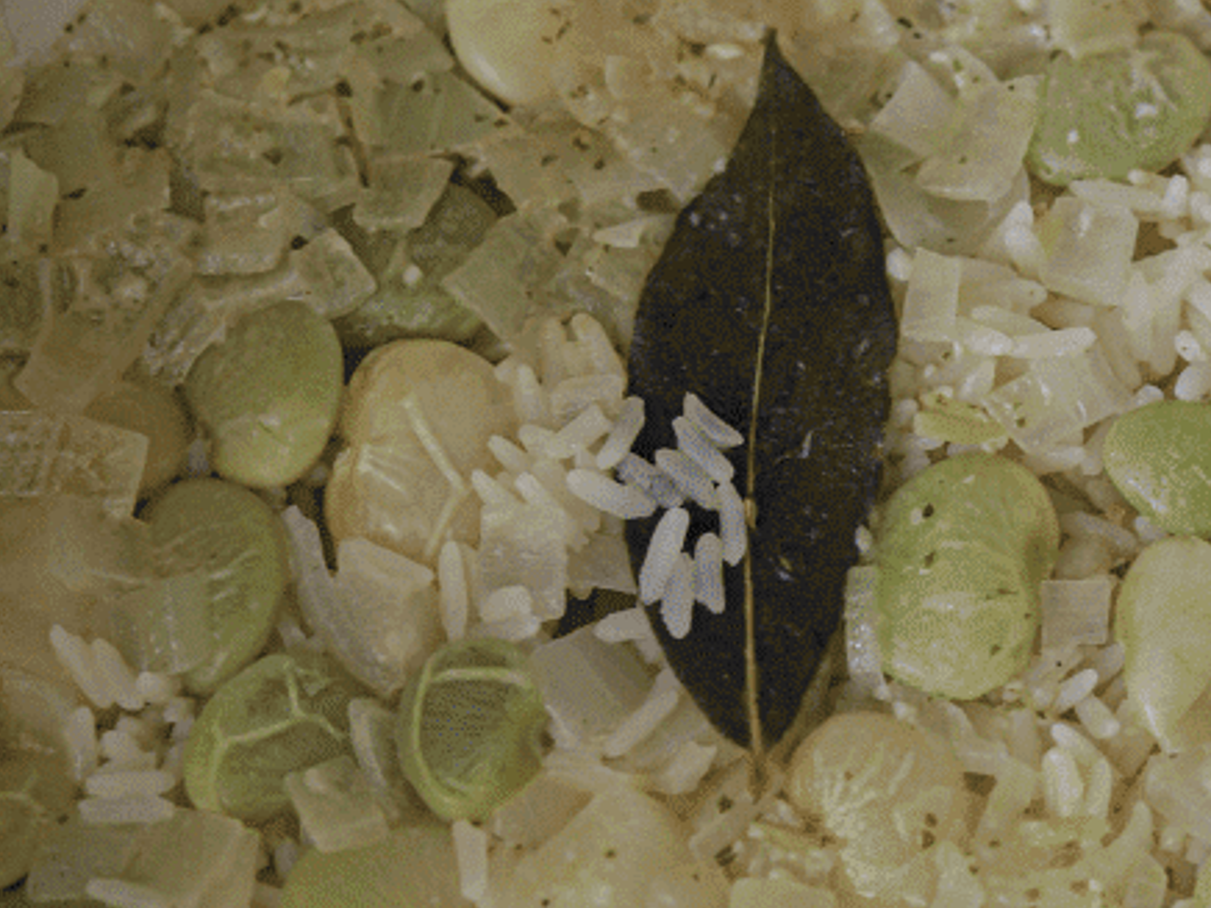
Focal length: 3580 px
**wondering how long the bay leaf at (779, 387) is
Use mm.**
73 millimetres

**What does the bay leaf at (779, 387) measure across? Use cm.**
3 centimetres

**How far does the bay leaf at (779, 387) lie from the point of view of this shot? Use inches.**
14 inches

